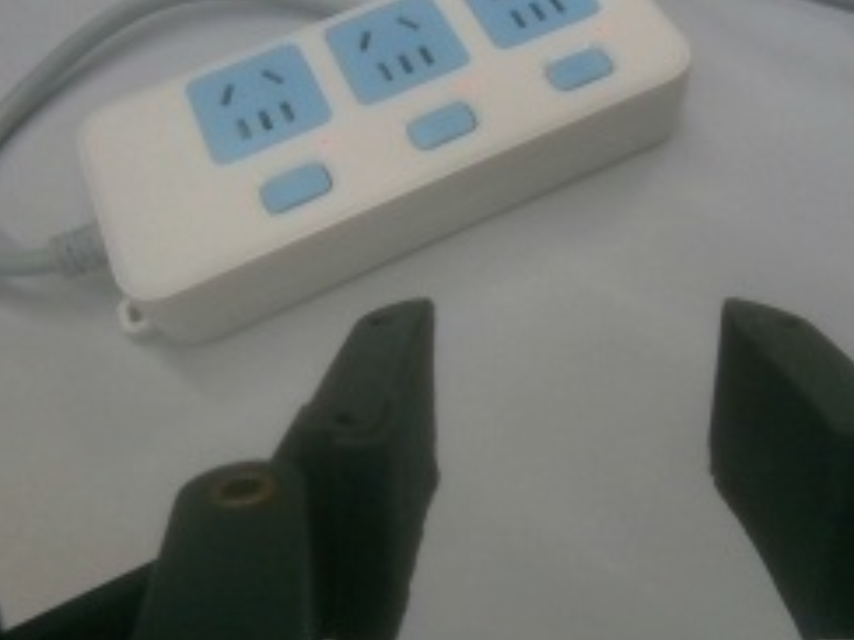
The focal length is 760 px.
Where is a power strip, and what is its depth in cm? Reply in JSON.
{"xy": [337, 145], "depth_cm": 20.6}
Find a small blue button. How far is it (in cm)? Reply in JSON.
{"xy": [302, 183], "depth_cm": 20.1}
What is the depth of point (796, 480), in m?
0.079
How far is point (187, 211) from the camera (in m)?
0.199
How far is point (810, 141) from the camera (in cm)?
23.6
